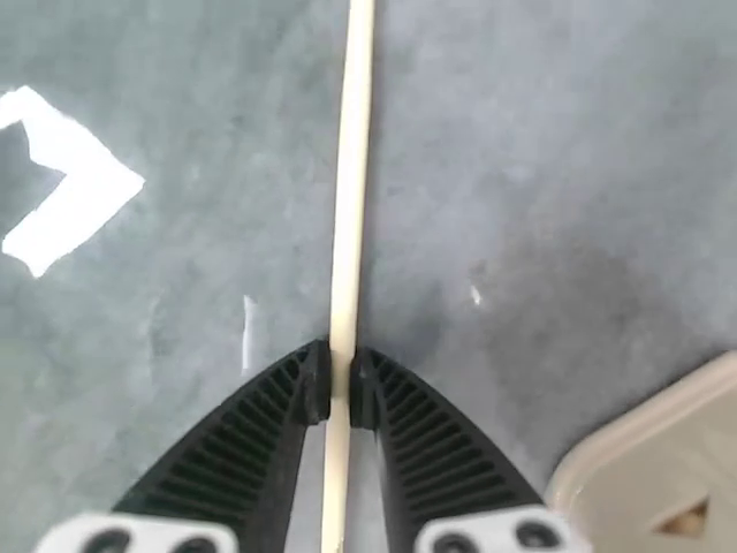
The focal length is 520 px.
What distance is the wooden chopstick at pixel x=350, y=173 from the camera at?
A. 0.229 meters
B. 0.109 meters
B
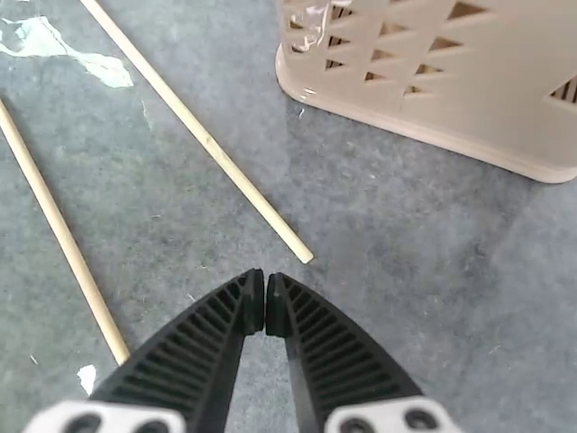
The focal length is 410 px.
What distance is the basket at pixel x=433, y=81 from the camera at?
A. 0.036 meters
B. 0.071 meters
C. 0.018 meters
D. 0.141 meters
D
